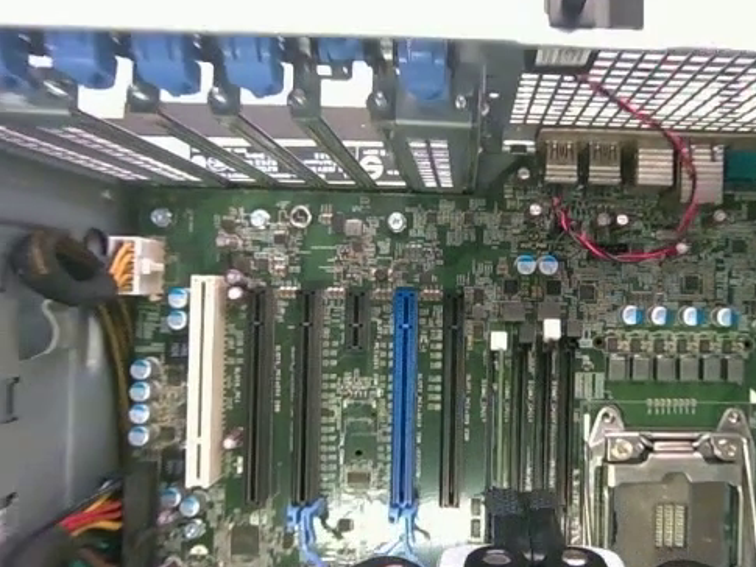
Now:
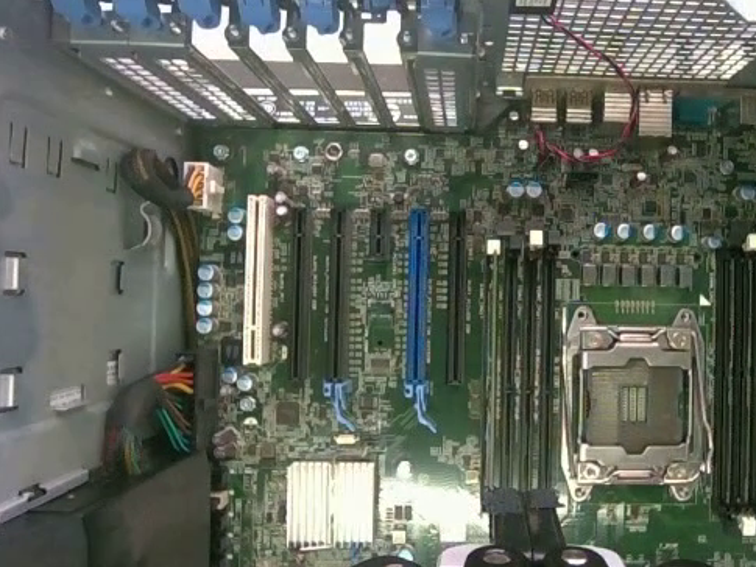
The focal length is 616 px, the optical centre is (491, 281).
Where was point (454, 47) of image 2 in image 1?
[446, 113]
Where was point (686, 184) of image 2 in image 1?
[734, 255]
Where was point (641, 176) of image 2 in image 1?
[681, 248]
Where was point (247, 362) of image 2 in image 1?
[190, 484]
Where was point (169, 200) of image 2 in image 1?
[77, 296]
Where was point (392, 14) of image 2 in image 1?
[359, 68]
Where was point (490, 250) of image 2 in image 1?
[494, 343]
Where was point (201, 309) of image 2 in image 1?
[135, 415]
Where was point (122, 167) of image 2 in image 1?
[13, 258]
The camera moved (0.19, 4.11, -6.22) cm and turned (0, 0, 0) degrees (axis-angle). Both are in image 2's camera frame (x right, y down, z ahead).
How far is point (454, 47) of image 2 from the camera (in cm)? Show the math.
In image 1: (446, 113)
Lens distortion: small
With the camera's turn undone = (446, 113) rotated by (0, 0, 0) degrees = (446, 113)
Disparity in y = 113 - 47 = 66 px
Pixels from centre = 113 - 281 = -168 px
Depth = (focal length * move down - pixels from centre * move ahead) / disparity = (616 * 4.11 - (-168) * (-6.22)) / 66 = (2531.76 - 1044.96) / 66 = 1486.8 / 66 = 22.5 cm
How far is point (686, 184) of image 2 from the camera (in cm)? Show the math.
In image 1: (734, 255)
Lens distortion: small
With the camera's turn undone = (734, 255) rotated by (0, 0, 0) degrees = (734, 255)
Disparity in y = 255 - 184 = 71 px
Pixels from centre = 255 - 281 = -26 px
Depth = (focal length * move down - pixels from centre * move ahead) / disparity = (616 * 4.11 - (-26) * (-6.22)) / 71 = (2531.76 - 161.72) / 71 = 2370.04 / 71 = 33.4 cm
